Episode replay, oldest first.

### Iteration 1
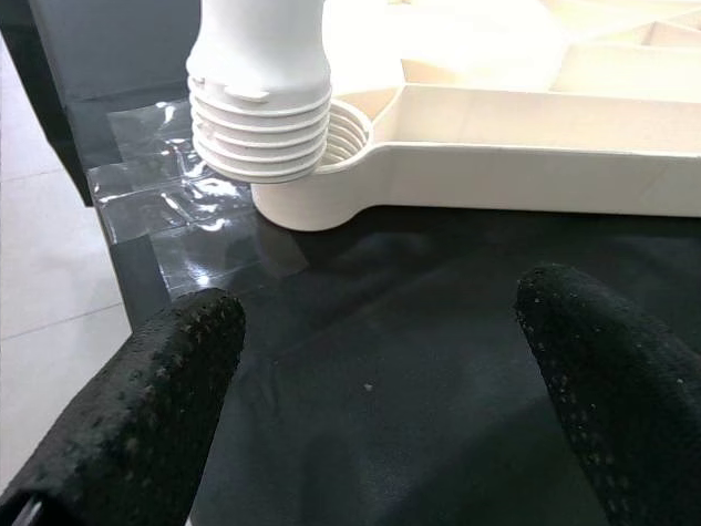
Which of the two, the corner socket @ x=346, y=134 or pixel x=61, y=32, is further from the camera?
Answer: Pixel x=61, y=32.

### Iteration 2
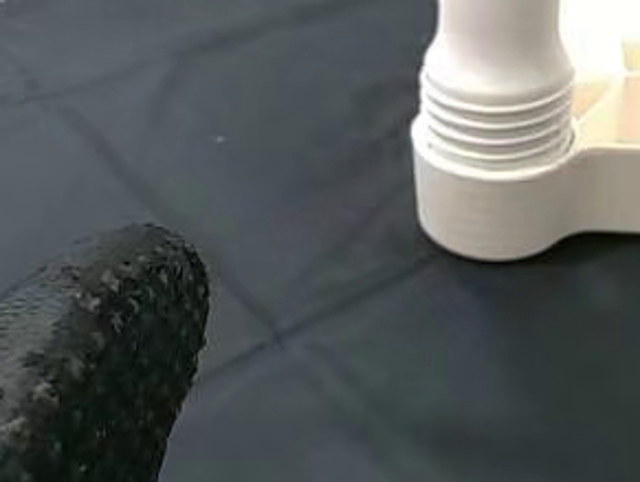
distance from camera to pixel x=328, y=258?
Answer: 0.285 m.
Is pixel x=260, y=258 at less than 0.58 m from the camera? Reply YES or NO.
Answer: YES.
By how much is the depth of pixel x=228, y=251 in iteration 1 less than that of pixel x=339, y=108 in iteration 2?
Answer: 0.176 m.
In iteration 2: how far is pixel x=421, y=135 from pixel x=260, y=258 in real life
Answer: 0.064 m.
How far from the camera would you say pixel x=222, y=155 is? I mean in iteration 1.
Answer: 0.154 m.
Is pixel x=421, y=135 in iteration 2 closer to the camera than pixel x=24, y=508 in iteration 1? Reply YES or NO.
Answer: NO.
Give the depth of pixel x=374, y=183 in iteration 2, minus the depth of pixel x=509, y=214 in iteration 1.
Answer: 0.100 m.
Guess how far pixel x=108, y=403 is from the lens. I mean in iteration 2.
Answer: 0.078 m.
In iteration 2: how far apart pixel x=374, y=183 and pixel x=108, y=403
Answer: 0.244 m.
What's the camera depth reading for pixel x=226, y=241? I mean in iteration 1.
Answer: 0.187 m.
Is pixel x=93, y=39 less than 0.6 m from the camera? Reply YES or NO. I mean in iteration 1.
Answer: YES.
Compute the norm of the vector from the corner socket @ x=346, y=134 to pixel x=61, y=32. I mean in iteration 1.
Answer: 0.218 m.
